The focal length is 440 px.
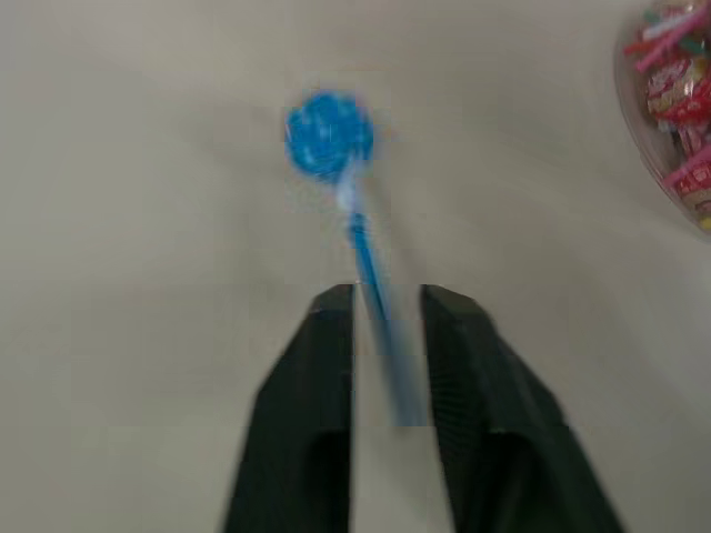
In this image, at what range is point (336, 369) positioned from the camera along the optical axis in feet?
0.22

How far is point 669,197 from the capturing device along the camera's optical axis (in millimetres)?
187

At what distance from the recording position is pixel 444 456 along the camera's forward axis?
80 millimetres

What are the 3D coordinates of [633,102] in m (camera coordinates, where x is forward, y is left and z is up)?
(0.188, -0.120, 0.072)

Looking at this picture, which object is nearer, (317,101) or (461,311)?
(461,311)

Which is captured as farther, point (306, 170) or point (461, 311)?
point (306, 170)

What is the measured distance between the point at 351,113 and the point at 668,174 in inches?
5.67

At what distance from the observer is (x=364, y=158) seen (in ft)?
0.45

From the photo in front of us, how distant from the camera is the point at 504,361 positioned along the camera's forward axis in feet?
0.22

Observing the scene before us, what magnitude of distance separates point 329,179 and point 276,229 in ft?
0.07

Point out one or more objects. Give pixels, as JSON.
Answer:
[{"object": "blue stick", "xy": [372, 289]}]

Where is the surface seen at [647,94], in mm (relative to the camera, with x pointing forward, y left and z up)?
(185, -124, 74)

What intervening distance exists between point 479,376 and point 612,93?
189 millimetres

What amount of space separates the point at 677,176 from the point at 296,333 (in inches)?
7.27

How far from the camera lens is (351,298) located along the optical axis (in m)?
0.09

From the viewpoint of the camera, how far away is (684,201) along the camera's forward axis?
0.603ft

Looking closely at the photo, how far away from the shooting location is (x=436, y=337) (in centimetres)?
8.8
